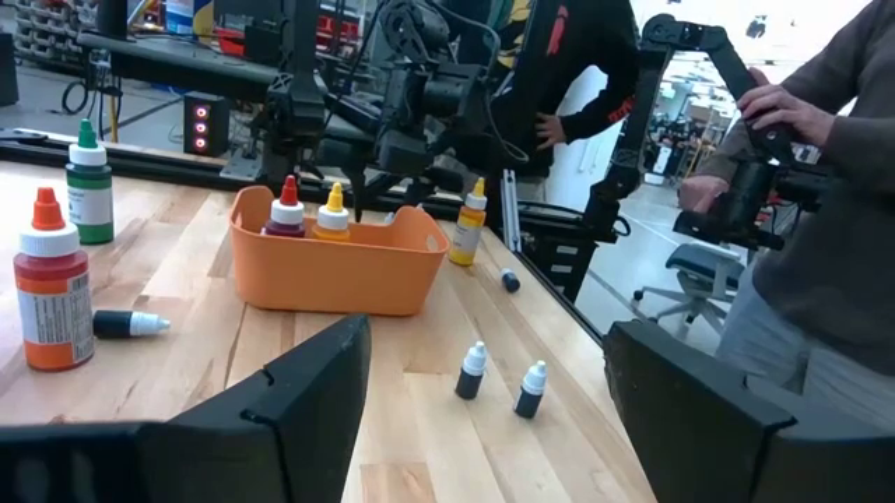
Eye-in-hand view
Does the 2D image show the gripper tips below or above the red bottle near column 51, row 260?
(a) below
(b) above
a
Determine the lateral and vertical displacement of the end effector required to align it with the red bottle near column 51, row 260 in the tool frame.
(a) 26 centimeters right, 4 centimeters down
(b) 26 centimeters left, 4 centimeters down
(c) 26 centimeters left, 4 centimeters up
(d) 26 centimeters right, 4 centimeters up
b
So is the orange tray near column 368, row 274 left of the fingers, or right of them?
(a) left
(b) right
a
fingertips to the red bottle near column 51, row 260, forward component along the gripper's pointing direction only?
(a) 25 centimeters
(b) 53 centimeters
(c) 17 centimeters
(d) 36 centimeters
c
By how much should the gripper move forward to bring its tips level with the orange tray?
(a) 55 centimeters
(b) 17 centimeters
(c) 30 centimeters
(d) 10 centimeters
c
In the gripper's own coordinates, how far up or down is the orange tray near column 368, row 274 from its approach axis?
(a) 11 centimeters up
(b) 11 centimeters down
b
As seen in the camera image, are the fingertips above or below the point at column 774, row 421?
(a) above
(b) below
a
